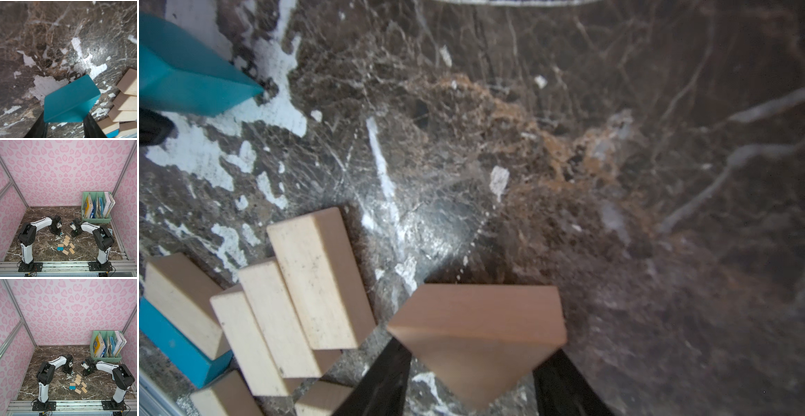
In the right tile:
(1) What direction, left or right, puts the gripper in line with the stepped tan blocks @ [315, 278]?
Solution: left
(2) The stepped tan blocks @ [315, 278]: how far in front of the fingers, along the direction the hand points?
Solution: around 1.6 centimetres
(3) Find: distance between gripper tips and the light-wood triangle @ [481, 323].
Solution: around 2.8 centimetres
